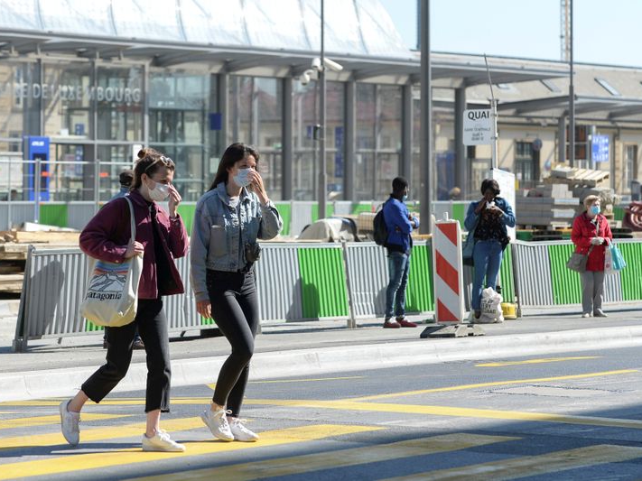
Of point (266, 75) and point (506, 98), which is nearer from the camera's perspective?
point (266, 75)

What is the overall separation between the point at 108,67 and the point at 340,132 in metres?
10.5

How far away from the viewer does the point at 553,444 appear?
336 inches

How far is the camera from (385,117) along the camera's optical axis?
5069 cm

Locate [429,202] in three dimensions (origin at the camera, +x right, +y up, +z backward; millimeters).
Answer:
(1694, 593, -22236)

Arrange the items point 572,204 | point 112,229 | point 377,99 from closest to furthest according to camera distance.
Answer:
point 112,229 < point 572,204 < point 377,99

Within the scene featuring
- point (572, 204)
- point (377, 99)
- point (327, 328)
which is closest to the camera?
point (327, 328)

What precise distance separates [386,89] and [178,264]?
1362 inches

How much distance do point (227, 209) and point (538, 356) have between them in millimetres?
7343

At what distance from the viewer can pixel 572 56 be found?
42226 millimetres

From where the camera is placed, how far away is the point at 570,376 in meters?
12.7

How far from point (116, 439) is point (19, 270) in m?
12.5

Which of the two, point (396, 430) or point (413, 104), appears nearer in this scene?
point (396, 430)

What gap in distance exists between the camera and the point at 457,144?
53.5 meters

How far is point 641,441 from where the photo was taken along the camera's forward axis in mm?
8627

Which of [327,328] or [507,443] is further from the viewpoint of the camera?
[327,328]

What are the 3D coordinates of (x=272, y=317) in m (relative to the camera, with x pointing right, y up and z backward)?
(-0.61, -0.96, -17.77)

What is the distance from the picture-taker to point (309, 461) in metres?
7.99

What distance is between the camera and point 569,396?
36.2ft

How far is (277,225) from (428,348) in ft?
21.5

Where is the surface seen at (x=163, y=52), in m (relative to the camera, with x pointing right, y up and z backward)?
(-4.59, 5.49, -41.53)

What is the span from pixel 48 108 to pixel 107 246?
32.8m

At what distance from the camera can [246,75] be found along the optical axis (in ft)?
151
